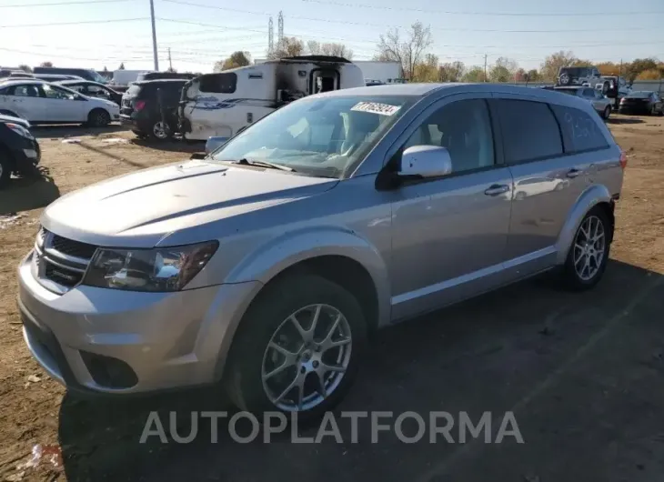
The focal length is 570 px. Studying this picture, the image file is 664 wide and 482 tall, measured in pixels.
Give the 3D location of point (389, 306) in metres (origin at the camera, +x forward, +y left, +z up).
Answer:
(3.40, -0.34, -0.39)

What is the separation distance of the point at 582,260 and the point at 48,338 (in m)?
4.20

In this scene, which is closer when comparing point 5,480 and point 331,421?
point 5,480

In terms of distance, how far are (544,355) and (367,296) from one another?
1.46 m

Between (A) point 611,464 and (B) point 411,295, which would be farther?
(B) point 411,295

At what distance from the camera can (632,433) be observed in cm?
303

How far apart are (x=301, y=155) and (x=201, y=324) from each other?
1445 millimetres

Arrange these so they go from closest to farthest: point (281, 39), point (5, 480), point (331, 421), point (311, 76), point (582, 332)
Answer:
point (5, 480), point (331, 421), point (582, 332), point (311, 76), point (281, 39)

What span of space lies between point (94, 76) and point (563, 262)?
1402 inches

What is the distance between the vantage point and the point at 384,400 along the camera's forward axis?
131 inches

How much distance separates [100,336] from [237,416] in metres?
0.97

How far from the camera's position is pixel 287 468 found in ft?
9.02

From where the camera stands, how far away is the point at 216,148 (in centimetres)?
445

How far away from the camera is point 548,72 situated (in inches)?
3009

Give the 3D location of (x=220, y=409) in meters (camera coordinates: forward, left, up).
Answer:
(3.21, 0.62, -0.94)

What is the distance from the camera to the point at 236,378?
2748 mm

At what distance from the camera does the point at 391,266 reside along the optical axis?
3320mm

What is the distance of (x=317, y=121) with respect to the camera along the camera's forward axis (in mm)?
3887

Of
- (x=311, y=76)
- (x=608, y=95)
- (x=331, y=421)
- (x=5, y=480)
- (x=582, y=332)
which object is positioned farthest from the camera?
(x=608, y=95)

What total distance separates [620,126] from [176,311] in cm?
2741

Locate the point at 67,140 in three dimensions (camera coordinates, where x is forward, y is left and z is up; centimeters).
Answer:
(1709, 788, 300)

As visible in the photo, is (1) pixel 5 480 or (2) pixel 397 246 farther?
(2) pixel 397 246

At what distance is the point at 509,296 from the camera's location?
499 centimetres
